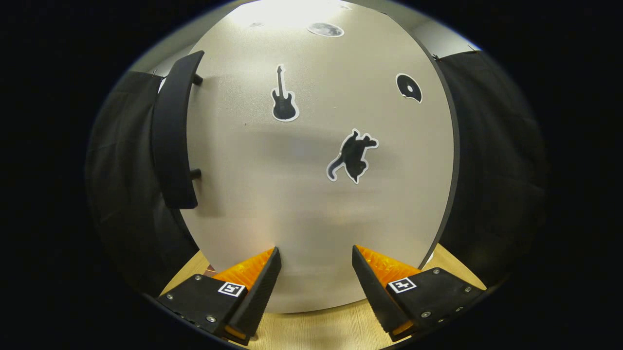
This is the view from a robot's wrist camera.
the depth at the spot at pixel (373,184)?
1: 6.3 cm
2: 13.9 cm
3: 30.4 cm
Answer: 2
